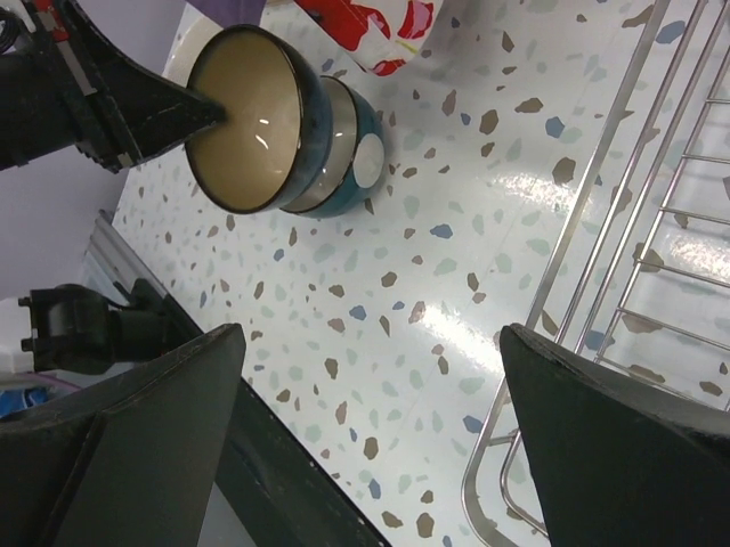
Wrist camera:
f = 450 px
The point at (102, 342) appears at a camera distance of forty-six centimetres.
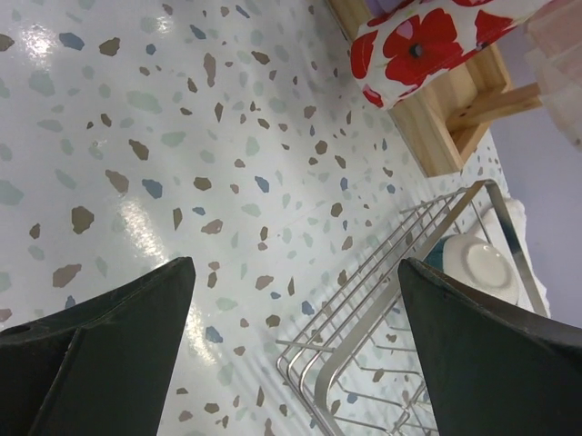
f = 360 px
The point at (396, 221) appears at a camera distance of forty-six centimetres.
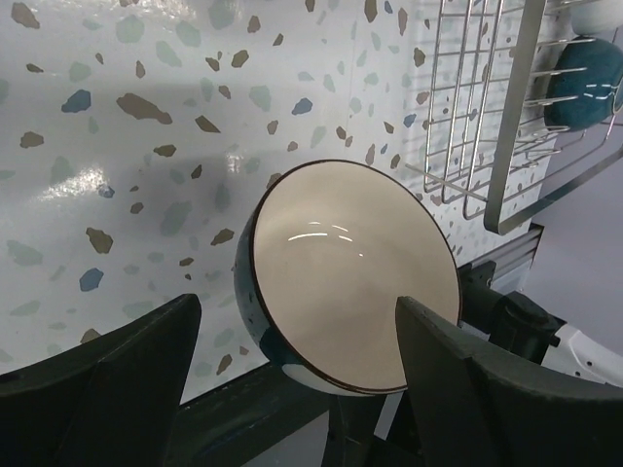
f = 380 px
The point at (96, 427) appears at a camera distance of eight centimetres.
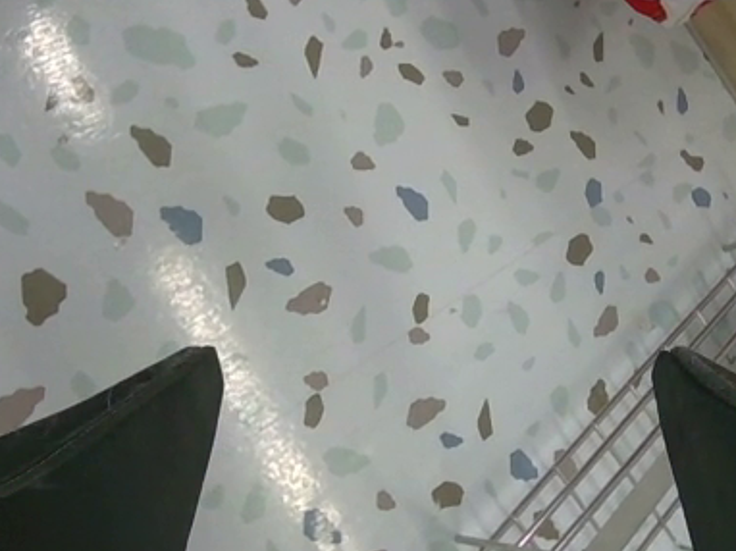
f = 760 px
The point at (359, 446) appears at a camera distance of thirty-two centimetres.
